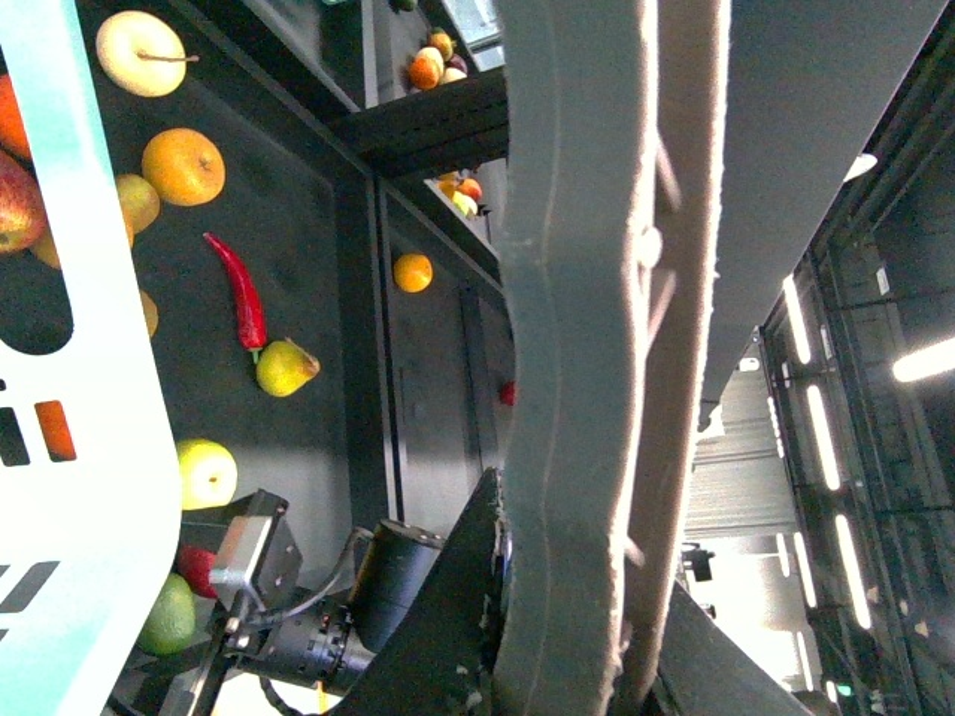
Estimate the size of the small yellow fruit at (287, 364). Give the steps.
Actual size ~ 6.9 cm
Opposite edges: (262, 389), (302, 350)
Apparent size = sqrt((302 - 262)**2 + (389 - 350)**2) = 56 px
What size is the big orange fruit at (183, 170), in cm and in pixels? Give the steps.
Actual size ~ 8.1 cm
Opposite edges: (183, 129), (183, 205)
Apparent size = 205 - 129 = 76 px
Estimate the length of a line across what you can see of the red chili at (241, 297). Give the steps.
Actual size ~ 14.1 cm
Opposite edges: (222, 240), (260, 350)
Apparent size = sqrt((260 - 222)**2 + (350 - 240)**2) = 116 px
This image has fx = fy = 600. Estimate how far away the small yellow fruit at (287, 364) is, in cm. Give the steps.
Depth = focal length * actual size / apparent size = 600 * 6.9 / 56 = 73.9 cm
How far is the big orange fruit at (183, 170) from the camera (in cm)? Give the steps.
Depth = focal length * actual size / apparent size = 600 * 8.1 / 76 = 63.9 cm
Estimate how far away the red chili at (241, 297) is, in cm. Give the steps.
Depth = focal length * actual size / apparent size = 600 * 14.1 / 116 = 72.9 cm
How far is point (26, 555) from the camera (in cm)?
21.8
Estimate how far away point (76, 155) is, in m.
0.204
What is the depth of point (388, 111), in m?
0.987
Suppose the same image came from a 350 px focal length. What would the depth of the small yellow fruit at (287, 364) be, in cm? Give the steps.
Depth = focal length * actual size / apparent size = 350 * 6.9 / 56 = 43.1 cm
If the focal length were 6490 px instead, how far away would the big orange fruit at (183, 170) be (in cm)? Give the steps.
Depth = focal length * actual size / apparent size = 6490 * 8.1 / 76 = 691.7 cm
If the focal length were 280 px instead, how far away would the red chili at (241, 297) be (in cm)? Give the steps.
Depth = focal length * actual size / apparent size = 280 * 14.1 / 116 = 34.0 cm
